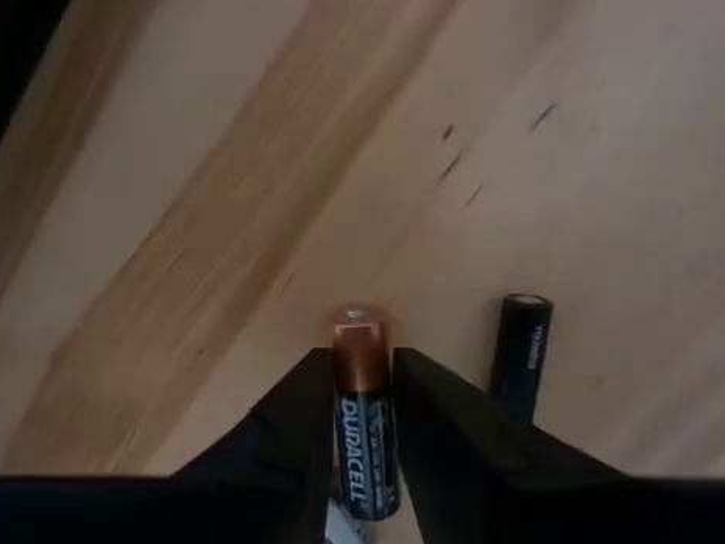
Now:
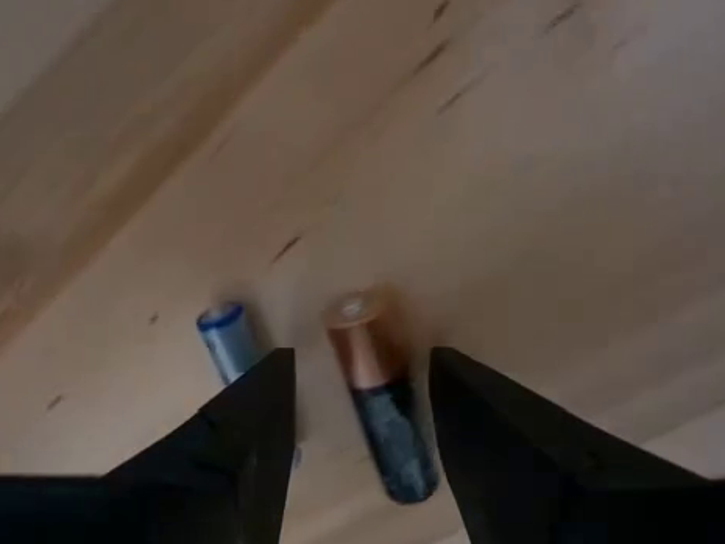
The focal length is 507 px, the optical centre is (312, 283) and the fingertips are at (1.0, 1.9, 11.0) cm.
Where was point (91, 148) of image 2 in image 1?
[181, 304]
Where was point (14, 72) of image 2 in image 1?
[108, 258]
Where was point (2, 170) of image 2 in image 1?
[103, 340]
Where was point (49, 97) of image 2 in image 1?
[140, 271]
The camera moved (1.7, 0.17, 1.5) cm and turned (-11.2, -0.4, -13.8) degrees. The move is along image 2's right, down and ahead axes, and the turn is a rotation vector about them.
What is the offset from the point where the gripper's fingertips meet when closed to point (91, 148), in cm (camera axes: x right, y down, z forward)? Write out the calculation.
In image 1: (181, 304)
Lens distortion: small
Without the rotation = (181, 304) rotated by (11.2, 0.4, 13.8) degrees = (193, 173)
Disparity in x = 193 - 91 = 102 px
Pixels from centre = 193 - 312 = -119 px
Depth = (focal length × move right - pixels from centre × move ahead) / disparity = (507 × 1.7 - (-119) × 1.5) / 102 = (861.9 - (-178.5)) / 102 = 1040.4 / 102 = 10.2 cm
Right of the camera = (x - centre x) × depth / focal length = (91 - 312) × 10.2 / 507 = -4.4 cm
Down from the camera = (y - centre y) × depth / focal length = (148 - 283) × 10.2 / 507 = -2.7 cm
Offset = (right, down, depth) - fingertips = (-4.4, -2.7, 10.2) - (1.0, 1.9, 11.0) = (-5.4, -4.6, -0.8) cm
Is that point where the fingertips would close? no
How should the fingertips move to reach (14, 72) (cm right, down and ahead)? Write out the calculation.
In image 1: (108, 258)
Lens distortion: small
Without the rotation = (108, 258) rotated by (11.2, 0.4, 13.8) degrees = (129, 107)
Disparity in x = 129 - 14 = 115 px
Pixels from centre = 129 - 312 = -183 px
Depth = (focal length × move right - pixels from centre × move ahead) / disparity = (507 × 1.7 - (-183) × 1.5) / 115 = (861.9 - (-274.5)) / 115 = 1136.4 / 115 = 9.9 cm
Right of the camera = (x - centre x) × depth / focal length = (14 - 312) × 9.9 / 507 = -5.8 cm
Down from the camera = (y - centre y) × depth / focal length = (72 - 283) × 9.9 / 507 = -4.1 cm
Offset = (right, down, depth) - fingertips = (-5.8, -4.1, 9.9) - (1.0, 1.9, 11.0) = (-6.8, -6.0, -1.1) cm
Is that point where the fingertips would close? no
